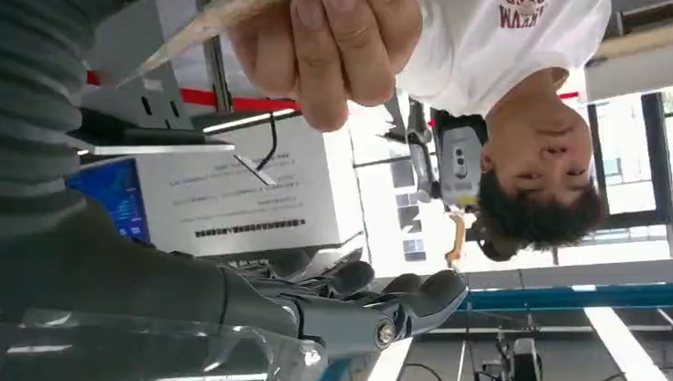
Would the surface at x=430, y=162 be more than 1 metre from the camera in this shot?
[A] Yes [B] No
[A] Yes
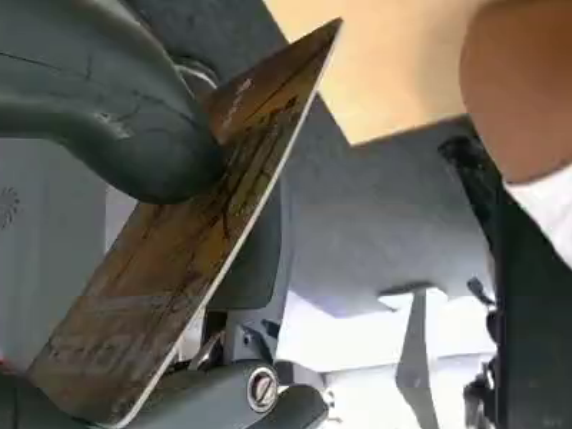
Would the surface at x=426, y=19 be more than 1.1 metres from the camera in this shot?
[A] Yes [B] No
[B] No
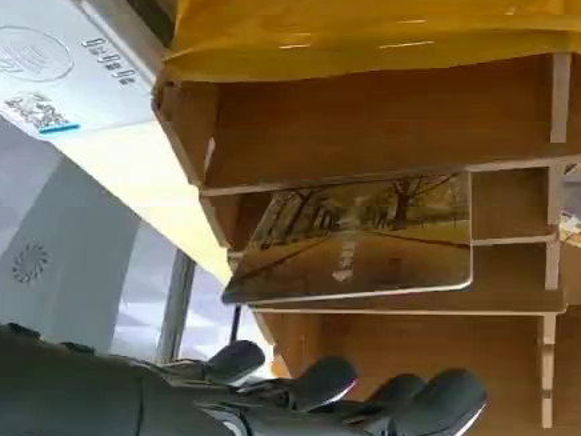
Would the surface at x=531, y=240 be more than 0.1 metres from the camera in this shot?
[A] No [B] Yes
[B] Yes
